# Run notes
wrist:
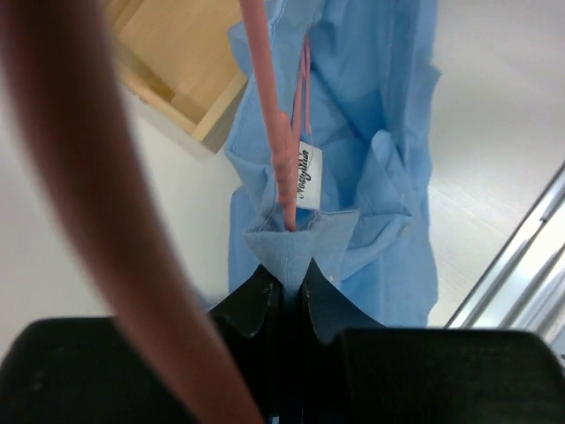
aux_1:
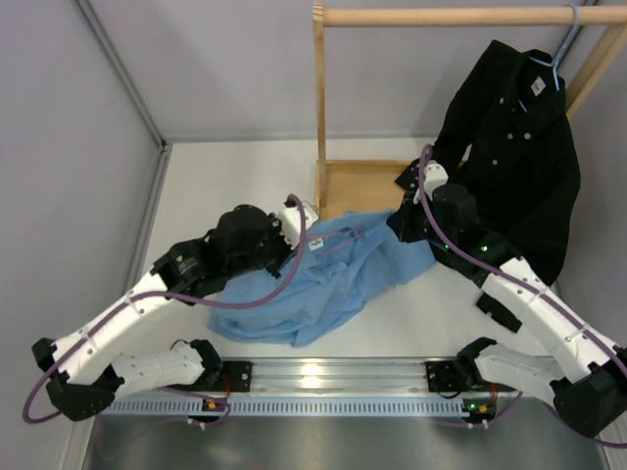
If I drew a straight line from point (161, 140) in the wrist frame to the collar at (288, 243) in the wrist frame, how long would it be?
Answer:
about 39.4 cm
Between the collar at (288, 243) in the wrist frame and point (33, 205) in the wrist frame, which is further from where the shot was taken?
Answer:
point (33, 205) in the wrist frame
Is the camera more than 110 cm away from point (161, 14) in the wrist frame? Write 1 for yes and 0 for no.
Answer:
0
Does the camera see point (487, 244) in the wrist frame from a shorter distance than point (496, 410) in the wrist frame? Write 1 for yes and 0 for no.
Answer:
0
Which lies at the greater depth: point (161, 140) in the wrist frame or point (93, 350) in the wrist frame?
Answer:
point (161, 140) in the wrist frame
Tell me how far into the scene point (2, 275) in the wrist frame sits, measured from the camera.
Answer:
about 46.7 cm
